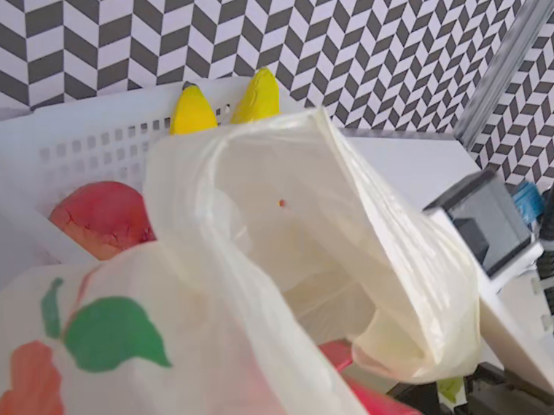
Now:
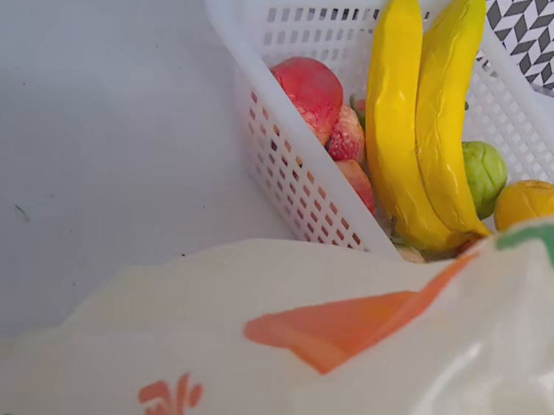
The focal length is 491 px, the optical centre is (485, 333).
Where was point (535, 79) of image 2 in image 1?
[384, 126]
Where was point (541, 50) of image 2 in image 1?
[380, 100]
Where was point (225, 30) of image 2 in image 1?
out of view
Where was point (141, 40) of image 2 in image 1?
out of view
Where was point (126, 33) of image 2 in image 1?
out of view
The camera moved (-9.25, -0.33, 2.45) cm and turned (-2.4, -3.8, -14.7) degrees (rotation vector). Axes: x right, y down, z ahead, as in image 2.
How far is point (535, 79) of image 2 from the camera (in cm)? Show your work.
In image 1: (384, 126)
Lens distortion: small, but non-square pixels can throw off triangulation
Estimated depth ≈ 72.6 cm
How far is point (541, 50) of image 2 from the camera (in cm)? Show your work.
In image 1: (380, 100)
Lens distortion: small, but non-square pixels can throw off triangulation
Estimated depth ≈ 67.5 cm
